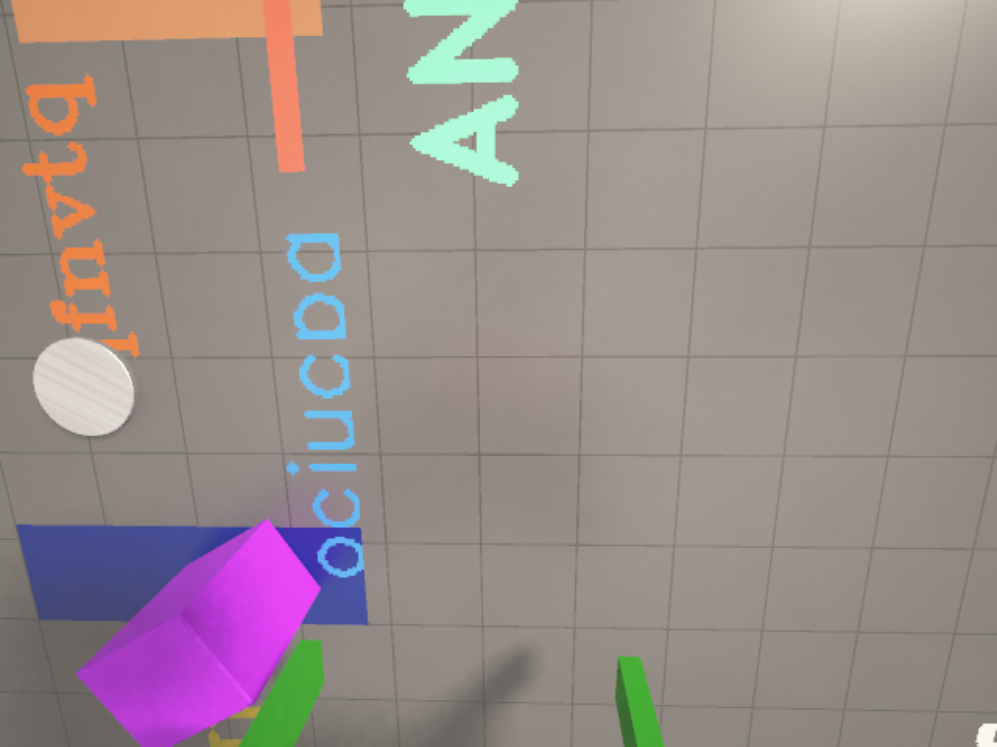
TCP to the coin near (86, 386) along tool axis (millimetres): 18
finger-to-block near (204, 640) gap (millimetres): 48
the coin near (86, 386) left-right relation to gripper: left
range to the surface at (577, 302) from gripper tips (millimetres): 75
